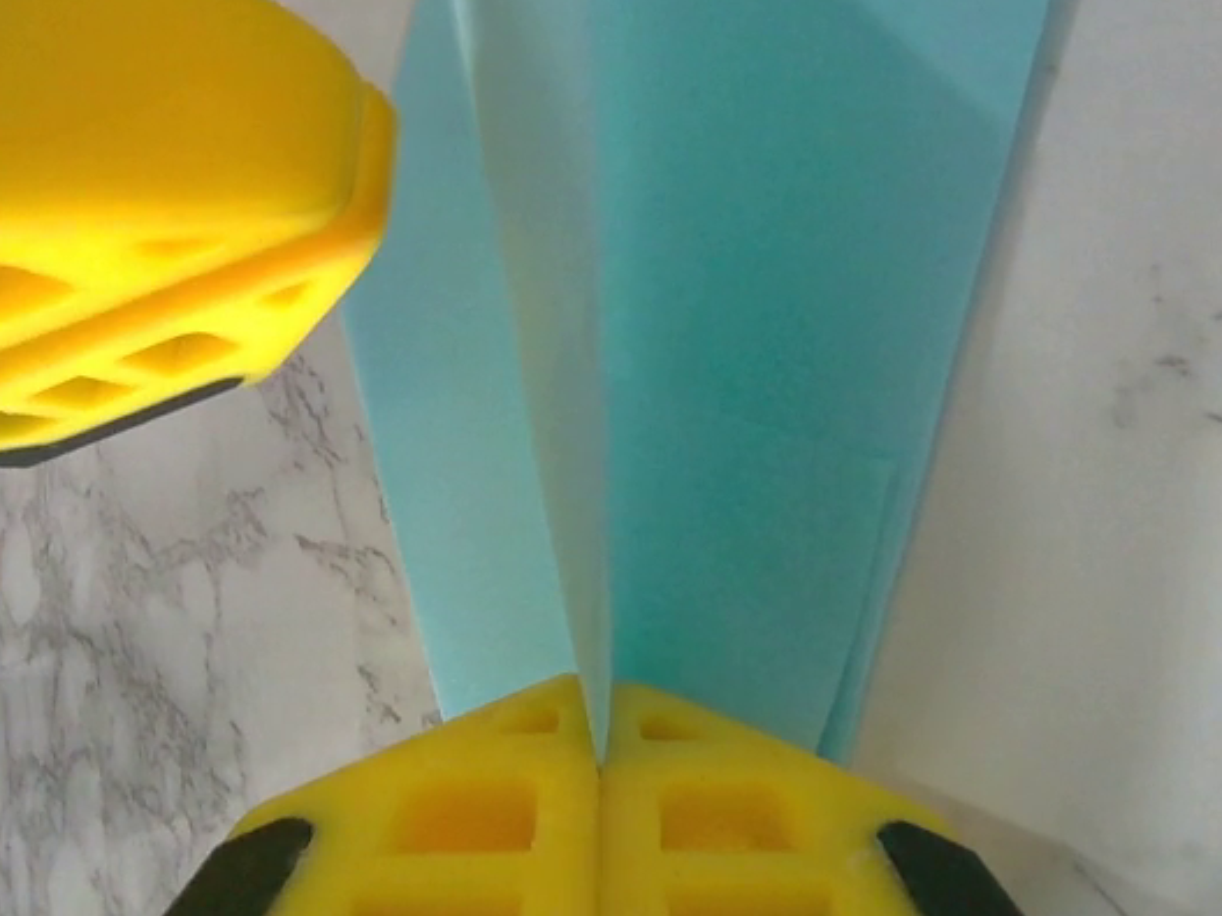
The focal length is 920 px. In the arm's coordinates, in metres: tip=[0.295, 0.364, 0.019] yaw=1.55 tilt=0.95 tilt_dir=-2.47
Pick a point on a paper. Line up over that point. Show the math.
Paper: at (782, 277)
Going straight down, the gripper lands at: (649, 722)
Error right in the picture ≈ 0.021 m
Error up in the picture ≈ 0.045 m
Picture right, in the arm's axes = (cos(yaw), sin(yaw)) = (cos(1.55), sin(1.55)) = (0.021, 1.000)
Picture up, in the arm's axes = (-sin(yaw), cos(yaw)) = (-1.000, 0.021)
Move = error right * picture right + error up * picture up = 0.021 * (0.021, 1.000) + 0.045 * (-1.000, 0.021) = (-0.045, 0.022) m
New position = tip + move = (0.295, 0.364) + (-0.045, 0.022) = (0.250, 0.386) m
Distance to move = sqrt((-0.045)^2 + 0.022^2) = 0.050 m
Lined up before moving (within 0.02 m)? 0.050 >= 0.02, so no
